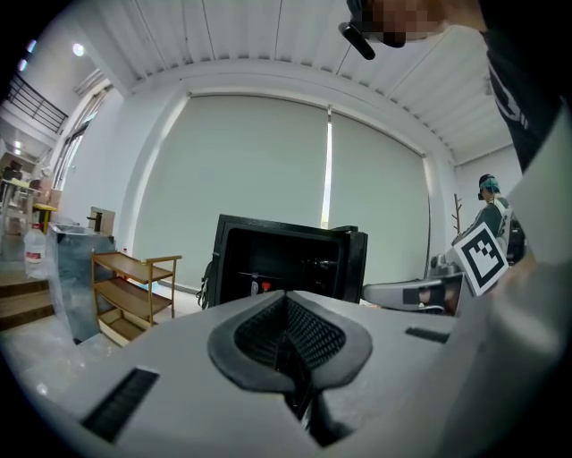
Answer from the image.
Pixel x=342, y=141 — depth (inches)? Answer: Approximately 52.5 inches.
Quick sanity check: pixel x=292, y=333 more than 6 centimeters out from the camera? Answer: Yes.
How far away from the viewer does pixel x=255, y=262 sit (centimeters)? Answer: Approximately 64.7 centimeters.
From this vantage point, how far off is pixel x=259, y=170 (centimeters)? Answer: Approximately 114.8 centimeters.
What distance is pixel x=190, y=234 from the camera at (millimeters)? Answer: Approximately 1002 millimeters.
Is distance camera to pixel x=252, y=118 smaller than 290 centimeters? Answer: Yes.
